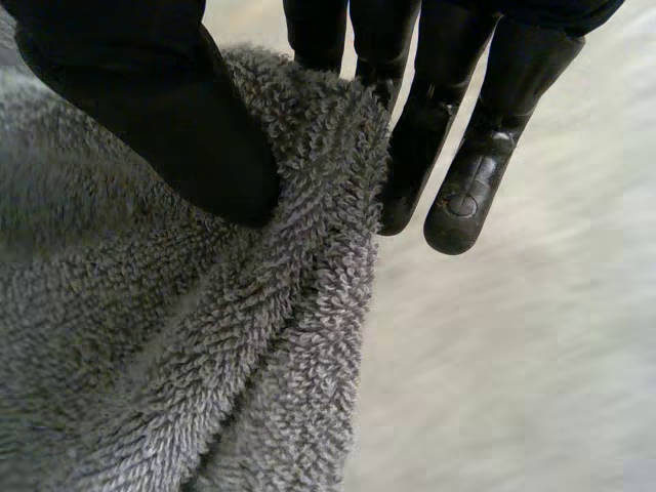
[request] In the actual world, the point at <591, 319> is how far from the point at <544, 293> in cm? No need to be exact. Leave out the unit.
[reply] 7
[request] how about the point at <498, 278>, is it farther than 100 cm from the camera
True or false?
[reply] False
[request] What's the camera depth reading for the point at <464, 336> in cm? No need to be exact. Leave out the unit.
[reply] 57
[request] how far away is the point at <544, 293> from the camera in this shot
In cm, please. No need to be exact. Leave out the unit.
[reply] 56
